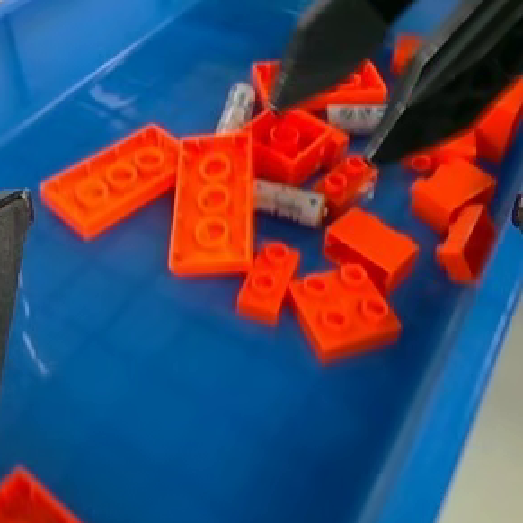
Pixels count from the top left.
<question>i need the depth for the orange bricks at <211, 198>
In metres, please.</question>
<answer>0.261 metres.</answer>
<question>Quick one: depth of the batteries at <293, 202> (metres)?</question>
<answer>0.267 metres.</answer>
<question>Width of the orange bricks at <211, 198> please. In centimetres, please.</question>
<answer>2.9 centimetres.</answer>
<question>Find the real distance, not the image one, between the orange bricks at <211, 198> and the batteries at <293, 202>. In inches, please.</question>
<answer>1.2 inches.</answer>
